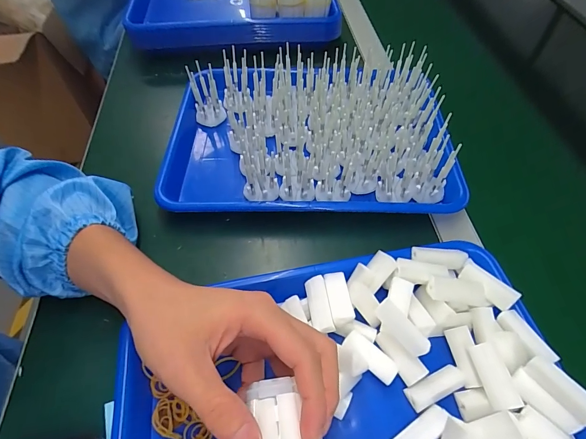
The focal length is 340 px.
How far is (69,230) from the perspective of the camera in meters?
0.279

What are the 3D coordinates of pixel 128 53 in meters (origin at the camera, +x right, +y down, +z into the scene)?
(-0.260, -0.263, 0.542)

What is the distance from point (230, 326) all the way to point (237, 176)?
0.234 m

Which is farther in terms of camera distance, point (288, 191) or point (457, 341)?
point (288, 191)

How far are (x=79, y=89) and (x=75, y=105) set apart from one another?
0.056 metres

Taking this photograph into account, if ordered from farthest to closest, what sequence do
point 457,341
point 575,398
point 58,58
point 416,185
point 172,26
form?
point 58,58 > point 172,26 > point 416,185 > point 457,341 > point 575,398

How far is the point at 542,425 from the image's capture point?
9.33 inches

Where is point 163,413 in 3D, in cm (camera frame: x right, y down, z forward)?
(-9.8, 14.7, 26.0)

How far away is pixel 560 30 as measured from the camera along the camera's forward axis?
1.353 metres

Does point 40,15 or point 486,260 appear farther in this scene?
point 40,15

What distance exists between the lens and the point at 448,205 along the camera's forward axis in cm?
35.0

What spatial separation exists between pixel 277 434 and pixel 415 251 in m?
0.192

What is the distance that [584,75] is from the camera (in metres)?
1.272

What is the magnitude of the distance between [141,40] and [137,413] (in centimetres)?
50.4

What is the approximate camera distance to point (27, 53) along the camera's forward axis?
106.3cm

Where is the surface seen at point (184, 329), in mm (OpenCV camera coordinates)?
(-64, 65, 204)

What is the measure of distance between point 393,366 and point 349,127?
282 mm

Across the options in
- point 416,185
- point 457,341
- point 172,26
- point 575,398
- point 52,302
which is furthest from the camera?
point 172,26

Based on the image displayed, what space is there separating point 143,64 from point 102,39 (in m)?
0.616

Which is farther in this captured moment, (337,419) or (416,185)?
(416,185)

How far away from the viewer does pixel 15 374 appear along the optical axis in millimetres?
284

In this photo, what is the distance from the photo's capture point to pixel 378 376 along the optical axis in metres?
0.266

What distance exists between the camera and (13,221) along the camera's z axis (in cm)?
29.2
